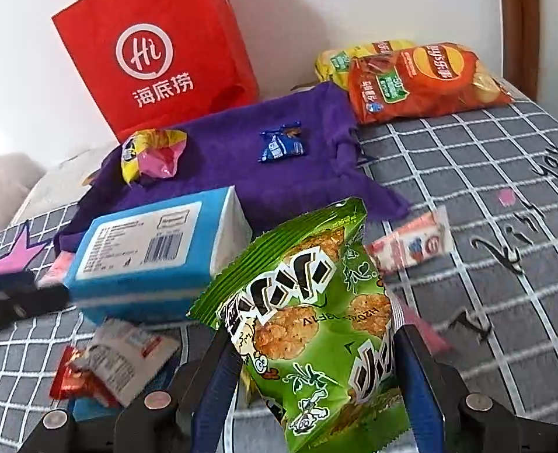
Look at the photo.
The depth of pixel (139,208) is 12.0 in.
The vector from pixel (267,109) to pixel (434,77) has a length of 8.5 in.
A string stretched from pixel (311,162) to pixel (457,360) would measure 9.9 in.
The z-distance from the camera to pixel (100,431) is 2.7 in.
